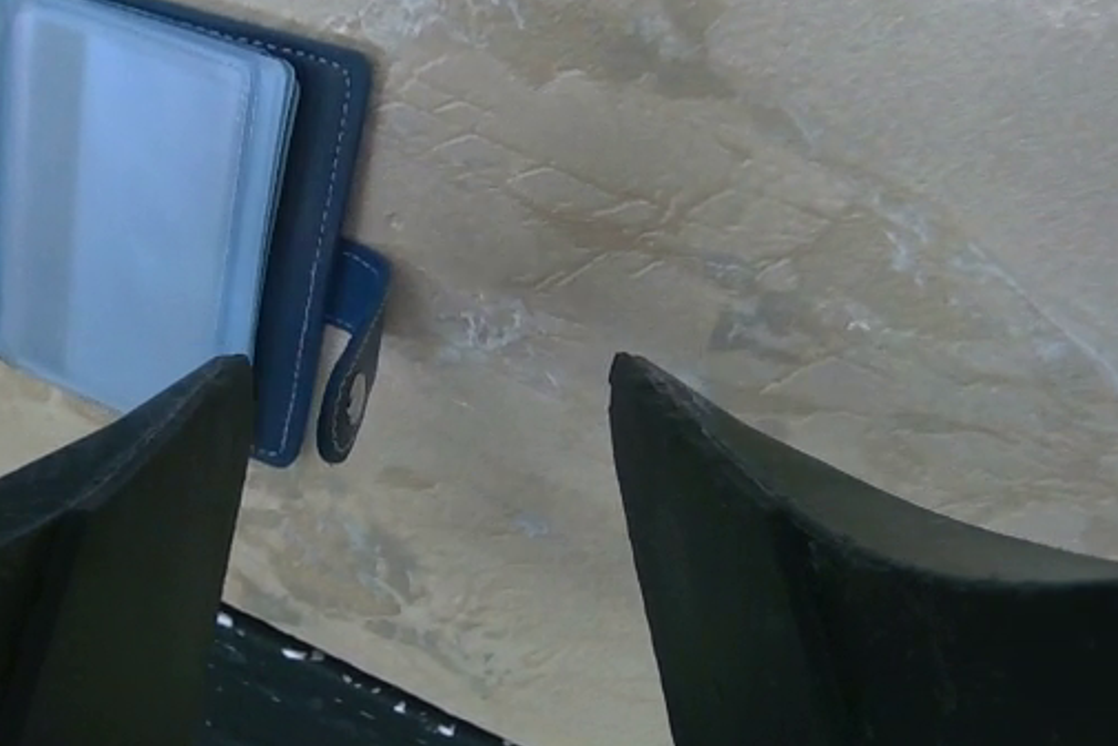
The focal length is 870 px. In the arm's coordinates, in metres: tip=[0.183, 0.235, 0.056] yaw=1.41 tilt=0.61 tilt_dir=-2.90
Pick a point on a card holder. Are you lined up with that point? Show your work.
Card holder: at (56, 171)
Where the gripper would land, going straight down: (482, 294)
Error right in the picture ≈ -0.094 m
Error up in the picture ≈ 0.024 m
Picture right, in the arm's axes = (cos(yaw), sin(yaw)) = (cos(1.41), sin(1.41)) = (0.160, 0.987)
Picture up, in the arm's axes = (-sin(yaw), cos(yaw)) = (-0.987, 0.160)
Move = error right * picture right + error up * picture up = -0.094 * (0.160, 0.987) + 0.024 * (-0.987, 0.160) = (-0.039, -0.089) m
New position = tip + move = (0.183, 0.235) + (-0.039, -0.089) = (0.144, 0.146) m
Distance to move = sqrt((-0.039)^2 + (-0.089)^2) = 0.097 m
Lined up (within 0.02 m)? 0.097 >= 0.02, so no
